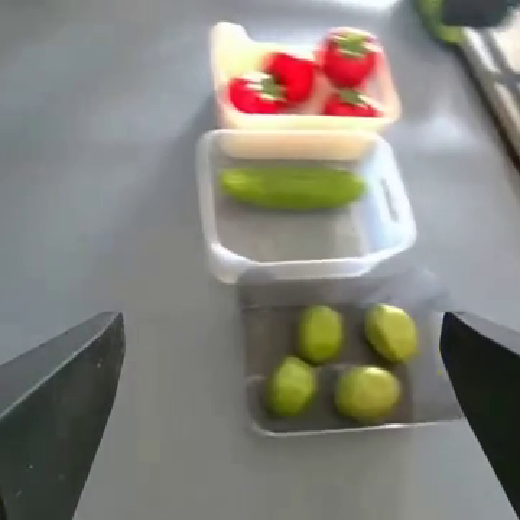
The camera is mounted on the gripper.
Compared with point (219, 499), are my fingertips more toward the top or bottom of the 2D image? top
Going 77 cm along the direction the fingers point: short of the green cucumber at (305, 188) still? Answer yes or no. no
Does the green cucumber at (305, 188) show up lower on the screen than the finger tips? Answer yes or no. no
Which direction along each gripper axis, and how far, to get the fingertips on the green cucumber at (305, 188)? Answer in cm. right 4.7, down 4.8, forward 40.2
